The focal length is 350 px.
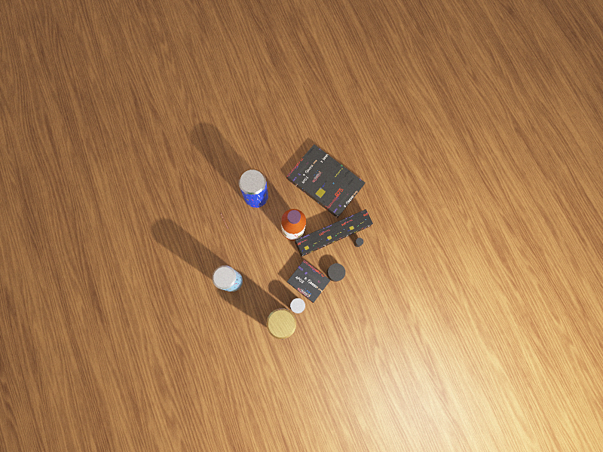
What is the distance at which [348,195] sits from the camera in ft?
3.13

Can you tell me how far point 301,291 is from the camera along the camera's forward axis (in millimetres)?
886

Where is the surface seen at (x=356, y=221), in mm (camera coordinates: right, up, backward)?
(143, 11, -923)

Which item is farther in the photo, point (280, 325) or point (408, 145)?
point (408, 145)

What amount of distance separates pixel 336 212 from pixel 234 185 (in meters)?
0.29

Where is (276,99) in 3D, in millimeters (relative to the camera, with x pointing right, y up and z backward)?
(-74, 369, -1033)

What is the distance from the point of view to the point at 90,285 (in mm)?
894

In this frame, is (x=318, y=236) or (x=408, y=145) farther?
(x=408, y=145)

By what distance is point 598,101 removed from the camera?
108.1 cm

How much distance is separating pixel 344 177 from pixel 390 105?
27.8 cm

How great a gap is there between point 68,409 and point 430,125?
3.918 feet

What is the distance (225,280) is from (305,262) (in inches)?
8.57

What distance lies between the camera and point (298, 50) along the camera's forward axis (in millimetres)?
1073

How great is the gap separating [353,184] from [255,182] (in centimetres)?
27.8

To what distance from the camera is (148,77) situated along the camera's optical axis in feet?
3.38

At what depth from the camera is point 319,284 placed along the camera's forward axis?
892mm

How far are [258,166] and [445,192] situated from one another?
531 mm

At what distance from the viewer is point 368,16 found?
3.650 ft

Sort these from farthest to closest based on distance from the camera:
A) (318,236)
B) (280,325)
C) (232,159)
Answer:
(232,159) → (318,236) → (280,325)

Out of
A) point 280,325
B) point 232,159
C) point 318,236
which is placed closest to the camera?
point 280,325

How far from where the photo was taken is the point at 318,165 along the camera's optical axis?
971 mm

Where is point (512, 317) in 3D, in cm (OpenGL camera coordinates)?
(55.2, -23.9, -92.3)
